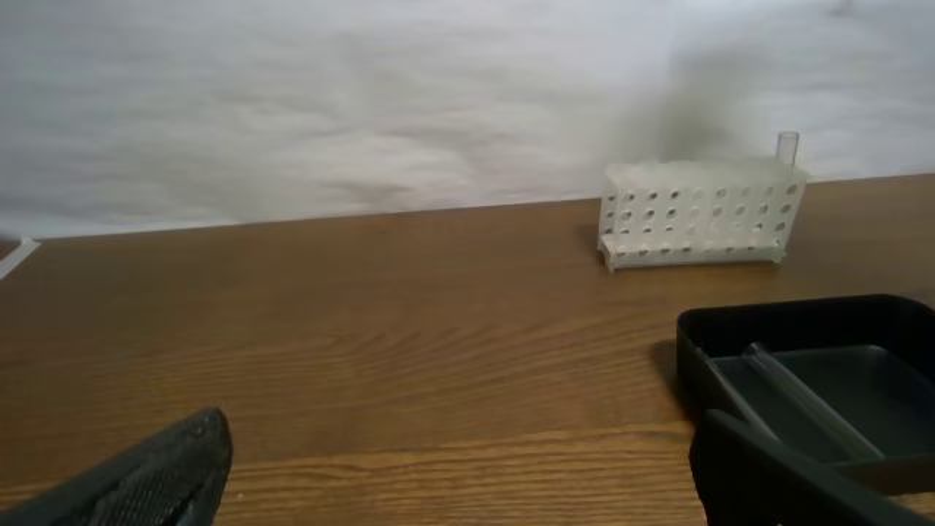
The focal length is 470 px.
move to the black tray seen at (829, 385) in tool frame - Right: 257mm; down: 149mm; forward: 195mm.
